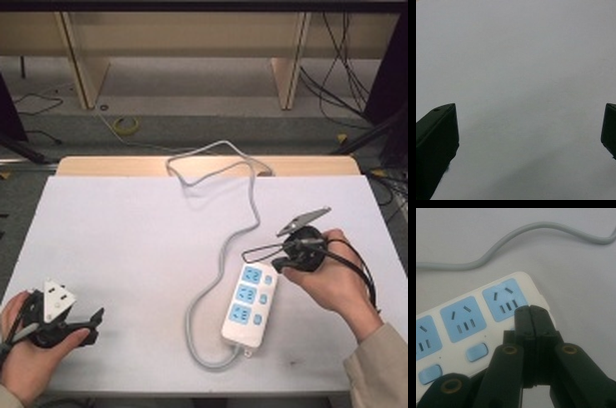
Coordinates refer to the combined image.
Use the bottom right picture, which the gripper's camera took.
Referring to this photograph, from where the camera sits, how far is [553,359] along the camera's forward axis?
75mm

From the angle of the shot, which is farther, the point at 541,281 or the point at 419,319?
the point at 541,281

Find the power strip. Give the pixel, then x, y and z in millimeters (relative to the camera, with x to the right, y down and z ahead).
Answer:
[457, 333], at (-52, 23, 159)

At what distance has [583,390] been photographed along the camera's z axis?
0.174ft

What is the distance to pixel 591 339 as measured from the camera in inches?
7.55

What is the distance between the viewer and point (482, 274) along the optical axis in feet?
0.687

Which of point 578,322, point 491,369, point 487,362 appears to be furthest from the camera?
point 578,322

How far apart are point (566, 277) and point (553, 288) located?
21 mm

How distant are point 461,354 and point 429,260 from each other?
12.6cm

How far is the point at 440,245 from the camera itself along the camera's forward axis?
0.717 ft

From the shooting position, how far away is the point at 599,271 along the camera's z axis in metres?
0.215

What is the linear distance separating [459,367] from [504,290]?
7.9cm

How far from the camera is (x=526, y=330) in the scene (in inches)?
3.43

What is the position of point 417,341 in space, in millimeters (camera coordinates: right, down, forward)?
(-86, 30, 156)

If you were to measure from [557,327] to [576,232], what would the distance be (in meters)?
0.119

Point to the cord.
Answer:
(498, 246)

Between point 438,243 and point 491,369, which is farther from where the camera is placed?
point 438,243

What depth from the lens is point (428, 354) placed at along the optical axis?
0.504ft

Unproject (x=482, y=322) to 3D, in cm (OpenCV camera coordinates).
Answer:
(-3.0, 1.3, 16.3)
